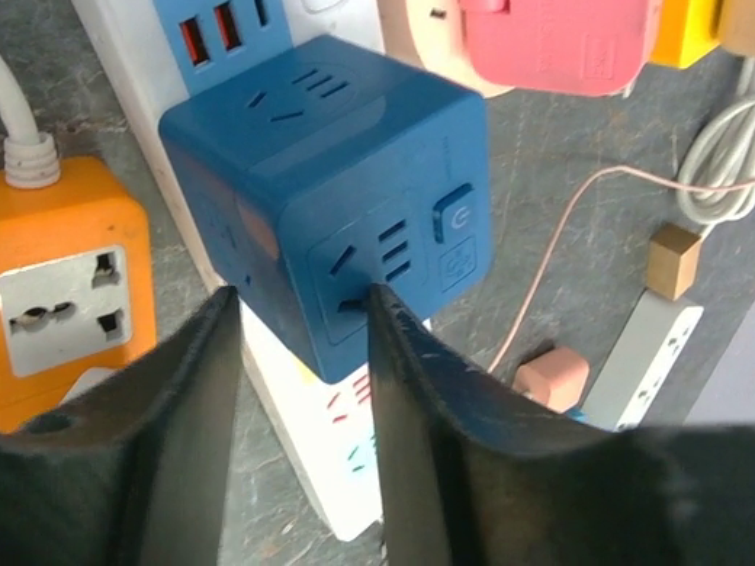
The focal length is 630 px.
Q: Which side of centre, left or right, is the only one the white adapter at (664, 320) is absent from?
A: left
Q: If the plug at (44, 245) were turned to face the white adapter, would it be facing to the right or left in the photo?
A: right
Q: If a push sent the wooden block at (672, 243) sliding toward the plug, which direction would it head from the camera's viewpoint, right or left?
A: left
